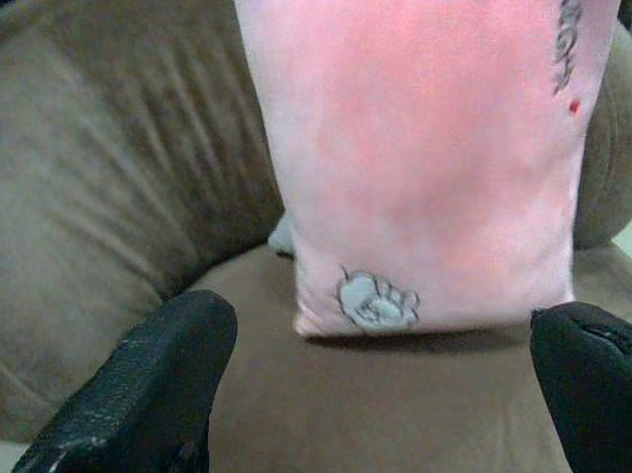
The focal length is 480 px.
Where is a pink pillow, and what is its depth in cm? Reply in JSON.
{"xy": [427, 120], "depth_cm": 32.9}
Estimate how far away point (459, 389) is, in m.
0.49
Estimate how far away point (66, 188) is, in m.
0.51
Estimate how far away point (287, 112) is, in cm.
35.8
